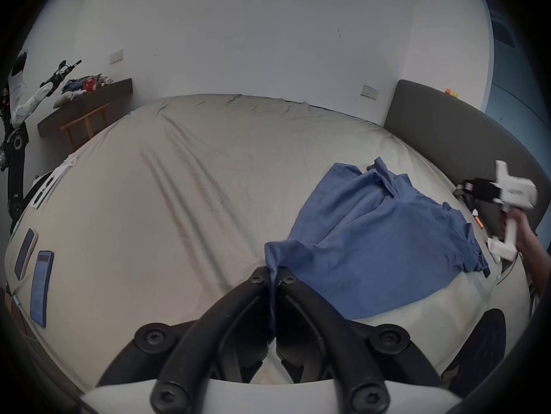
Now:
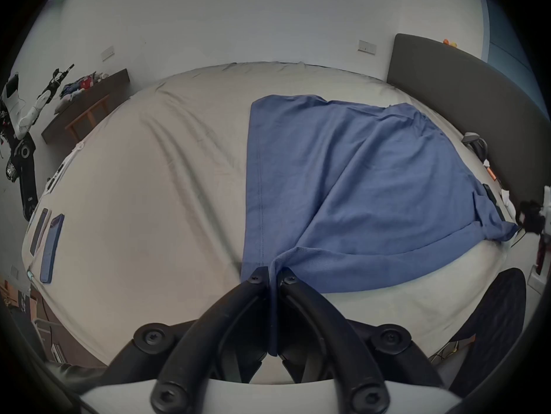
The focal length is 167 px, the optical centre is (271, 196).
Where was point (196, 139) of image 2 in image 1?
[208, 205]
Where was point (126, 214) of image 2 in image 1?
[136, 293]
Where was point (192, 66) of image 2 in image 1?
[197, 90]
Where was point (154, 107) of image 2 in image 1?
[155, 137]
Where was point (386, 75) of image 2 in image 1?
[384, 120]
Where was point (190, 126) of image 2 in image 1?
[198, 182]
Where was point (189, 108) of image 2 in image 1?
[195, 153]
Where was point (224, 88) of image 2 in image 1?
[231, 130]
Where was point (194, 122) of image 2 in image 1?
[203, 176]
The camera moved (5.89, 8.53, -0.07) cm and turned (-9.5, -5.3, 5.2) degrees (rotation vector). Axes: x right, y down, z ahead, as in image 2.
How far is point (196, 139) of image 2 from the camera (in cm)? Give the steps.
Same point in image 1: (208, 205)
Lens distortion: too large to triangulate
Depth ~ 28.3 cm
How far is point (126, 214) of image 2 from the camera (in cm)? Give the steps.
Same point in image 1: (136, 293)
Lens distortion: too large to triangulate
Depth ~ 17.7 cm
